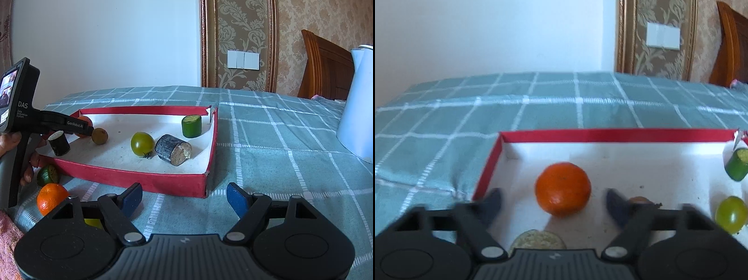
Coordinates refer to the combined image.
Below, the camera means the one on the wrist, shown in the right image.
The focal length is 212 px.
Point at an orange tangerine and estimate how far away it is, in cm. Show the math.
Pixel: (563, 189)
Opposite edges: (538, 175), (586, 203)
Apparent size = √((586 - 538)² + (203 - 175)²) = 56 px
Actual size ≈ 4.2 cm
Distance from the camera = focal length · actual size / apparent size = 212 · 4.2 / 56 = 15.9 cm
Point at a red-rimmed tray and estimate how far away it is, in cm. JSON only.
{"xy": [617, 134], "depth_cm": 21.7}
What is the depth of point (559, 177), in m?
0.15
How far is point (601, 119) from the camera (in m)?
0.30
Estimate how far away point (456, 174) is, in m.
0.21
